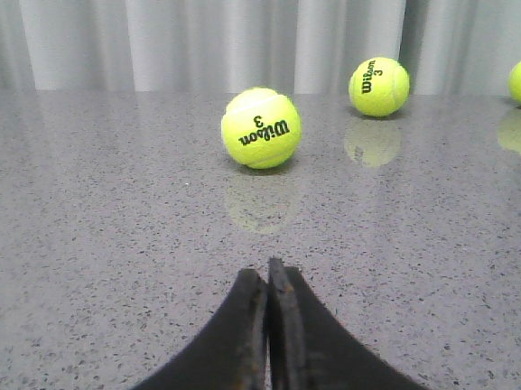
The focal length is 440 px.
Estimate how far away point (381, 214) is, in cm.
31.3
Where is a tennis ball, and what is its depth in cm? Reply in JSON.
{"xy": [260, 121], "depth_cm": 35.2}
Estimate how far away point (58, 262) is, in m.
0.260
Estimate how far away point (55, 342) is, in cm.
20.3
